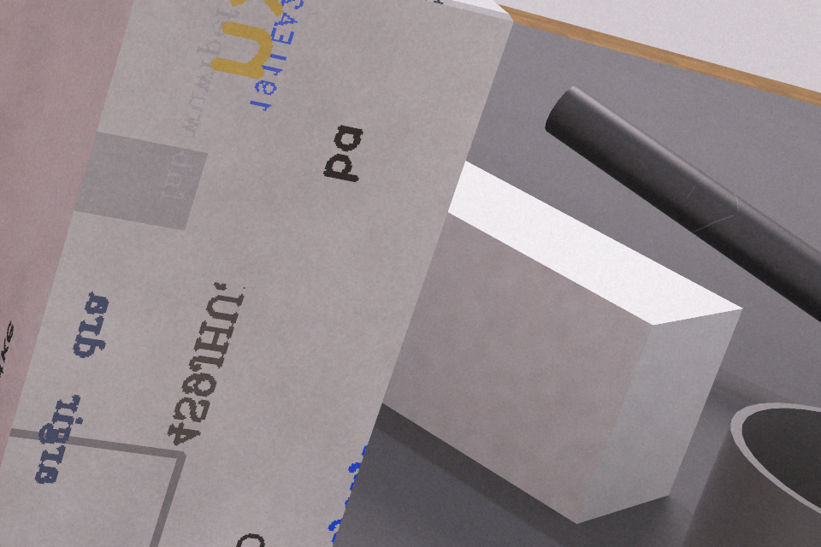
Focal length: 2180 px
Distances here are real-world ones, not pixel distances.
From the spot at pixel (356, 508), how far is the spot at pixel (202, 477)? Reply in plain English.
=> About 0.279m.
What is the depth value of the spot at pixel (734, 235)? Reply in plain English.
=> 0.835m or so.
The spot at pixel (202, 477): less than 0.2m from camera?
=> no
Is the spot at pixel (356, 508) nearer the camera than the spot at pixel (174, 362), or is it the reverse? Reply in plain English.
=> Should be the spot at pixel (174, 362).
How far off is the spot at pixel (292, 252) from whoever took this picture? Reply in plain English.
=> It's about 0.339m away.
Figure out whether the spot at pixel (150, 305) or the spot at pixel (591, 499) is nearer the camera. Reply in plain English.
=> The spot at pixel (150, 305) is closer to the camera.
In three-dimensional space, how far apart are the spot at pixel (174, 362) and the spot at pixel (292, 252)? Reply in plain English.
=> They're about 0.025m apart.
